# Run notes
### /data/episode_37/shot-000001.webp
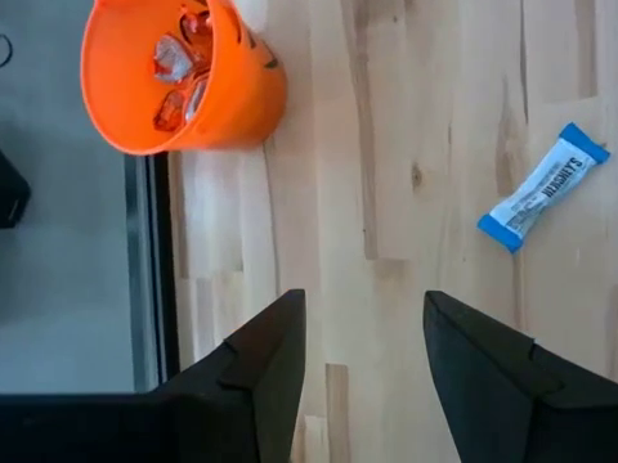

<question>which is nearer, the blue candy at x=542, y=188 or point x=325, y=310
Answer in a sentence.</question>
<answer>Between the blue candy at x=542, y=188 and point x=325, y=310, the one that comes first in depth is the blue candy at x=542, y=188.</answer>
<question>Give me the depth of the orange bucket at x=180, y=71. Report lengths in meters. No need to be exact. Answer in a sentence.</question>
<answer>The z-distance from the camera to the orange bucket at x=180, y=71 is 0.35 meters.</answer>
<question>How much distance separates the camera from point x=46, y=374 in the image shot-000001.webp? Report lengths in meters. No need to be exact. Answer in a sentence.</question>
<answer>The depth of point x=46, y=374 in the image shot-000001.webp is 2.11 meters.</answer>
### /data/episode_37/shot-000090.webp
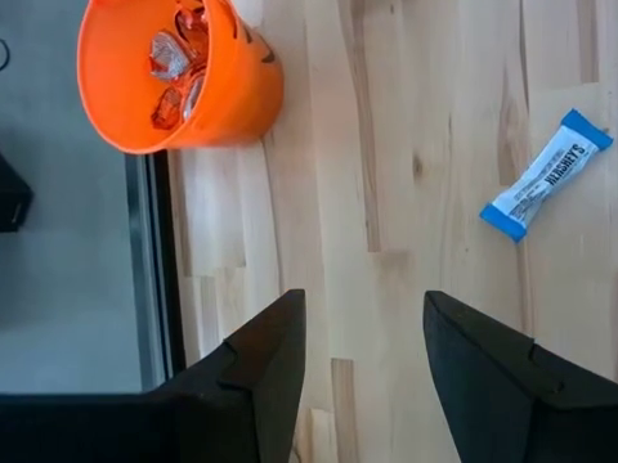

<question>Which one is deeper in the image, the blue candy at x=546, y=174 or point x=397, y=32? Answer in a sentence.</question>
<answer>Comparing point x=397, y=32 with the blue candy at x=546, y=174, the object at greater depth is point x=397, y=32.</answer>
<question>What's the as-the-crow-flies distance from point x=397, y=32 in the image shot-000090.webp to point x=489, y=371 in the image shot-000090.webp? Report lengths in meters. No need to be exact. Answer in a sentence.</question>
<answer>Going straight from point x=397, y=32 in the image shot-000090.webp to point x=489, y=371 in the image shot-000090.webp covers 0.33 meters.</answer>
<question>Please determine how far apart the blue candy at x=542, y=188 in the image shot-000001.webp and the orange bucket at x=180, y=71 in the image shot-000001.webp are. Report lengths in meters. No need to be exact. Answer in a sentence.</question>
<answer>In the real scene, the blue candy at x=542, y=188 in the image shot-000001.webp and the orange bucket at x=180, y=71 in the image shot-000001.webp are separated by 0.30 meters, point to point.</answer>
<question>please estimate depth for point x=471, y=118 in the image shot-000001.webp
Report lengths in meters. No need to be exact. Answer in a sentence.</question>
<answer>The camera depth at point x=471, y=118 in the image shot-000001.webp is 0.31 meters.</answer>
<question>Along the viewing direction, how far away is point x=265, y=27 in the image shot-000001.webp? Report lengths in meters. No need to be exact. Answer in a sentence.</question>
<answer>The camera is separated from point x=265, y=27 in the image shot-000001.webp by 0.40 meters.</answer>
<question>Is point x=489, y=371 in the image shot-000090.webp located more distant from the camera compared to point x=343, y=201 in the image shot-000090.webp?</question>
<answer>no</answer>
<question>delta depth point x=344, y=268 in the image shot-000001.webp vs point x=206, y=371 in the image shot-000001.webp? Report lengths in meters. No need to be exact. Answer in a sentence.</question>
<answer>Relative to the camera, point x=344, y=268 in the image shot-000001.webp is deeper than point x=206, y=371 in the image shot-000001.webp by 0.31 meters.</answer>
